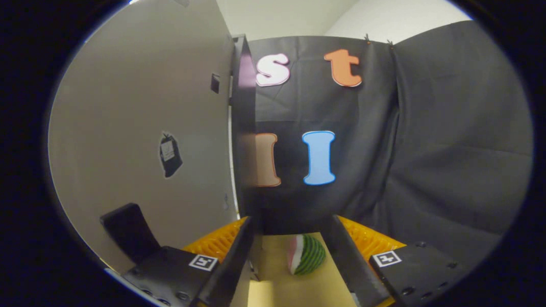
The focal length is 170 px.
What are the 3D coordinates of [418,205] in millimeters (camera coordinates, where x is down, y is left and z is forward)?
(263, -609, 475)

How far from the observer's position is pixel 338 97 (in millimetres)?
691

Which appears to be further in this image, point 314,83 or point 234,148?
point 314,83

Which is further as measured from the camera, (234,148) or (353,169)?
(353,169)

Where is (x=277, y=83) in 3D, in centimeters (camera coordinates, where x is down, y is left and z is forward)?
(-38.2, -1.2, 73.1)

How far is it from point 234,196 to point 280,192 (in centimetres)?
50.5

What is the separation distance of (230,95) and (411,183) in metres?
0.77

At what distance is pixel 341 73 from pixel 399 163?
22.02 inches

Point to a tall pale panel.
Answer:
[137, 116]

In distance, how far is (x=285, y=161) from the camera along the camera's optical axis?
0.81 meters

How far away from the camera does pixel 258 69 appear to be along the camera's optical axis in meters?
0.73

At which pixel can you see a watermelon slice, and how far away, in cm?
(306, 255), 53.1 cm

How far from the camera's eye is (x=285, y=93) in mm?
734

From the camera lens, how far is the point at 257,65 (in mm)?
724

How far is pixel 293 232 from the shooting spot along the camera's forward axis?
0.88 metres

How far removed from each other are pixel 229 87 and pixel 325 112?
1.707ft

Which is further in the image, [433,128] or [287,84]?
[287,84]

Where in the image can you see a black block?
(129, 231)

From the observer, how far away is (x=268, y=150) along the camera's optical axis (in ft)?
2.63

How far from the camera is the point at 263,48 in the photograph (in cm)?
70.0

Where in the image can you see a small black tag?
(169,154)
